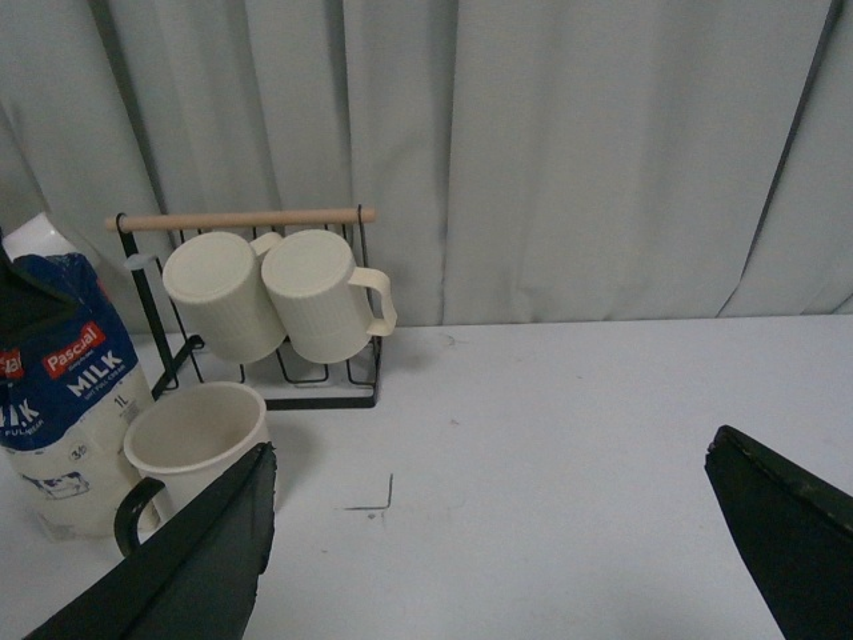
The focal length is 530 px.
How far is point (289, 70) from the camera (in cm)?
45.7
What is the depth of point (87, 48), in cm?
45.2
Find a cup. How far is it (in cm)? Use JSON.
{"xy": [315, 283], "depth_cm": 41.9}
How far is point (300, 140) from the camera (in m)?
0.494
